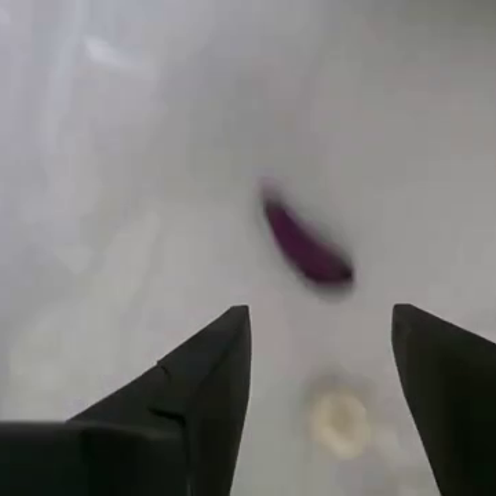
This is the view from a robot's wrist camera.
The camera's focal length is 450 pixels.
tip-to-garlic bulb offset (cm) = right: 2.4, down: 12.6, forward: 11.4
remaining fingertip advance to the small eggplant (cm) = 10.6
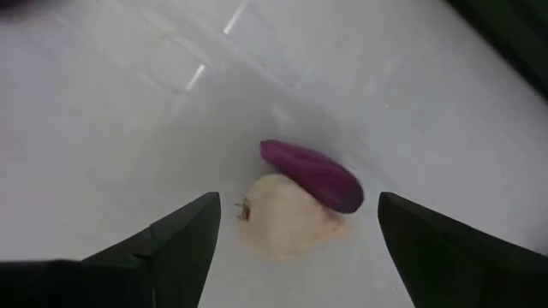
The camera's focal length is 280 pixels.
tip-to-garlic bulb at (287, 224) offset (cm) = left: 0.5, down: 1.9, forward: 1.4
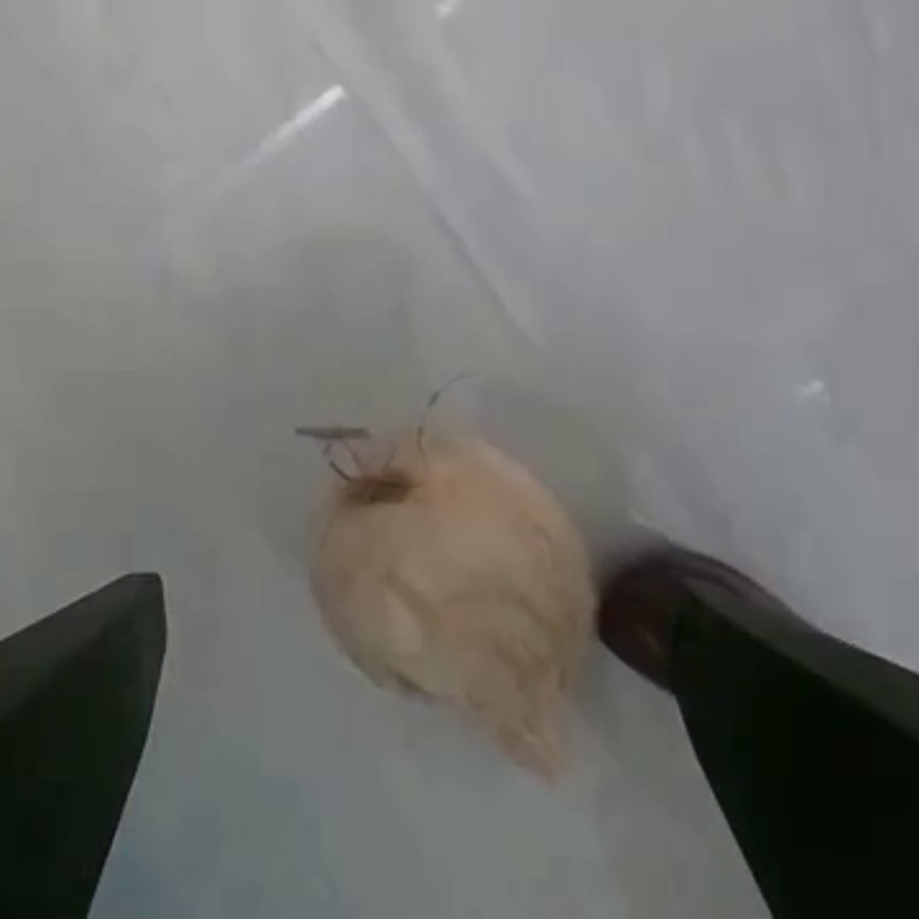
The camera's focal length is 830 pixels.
tip-to-garlic bulb at (450, 583) offset (cm) = right: 0.4, up: 0.1, forward: 0.4
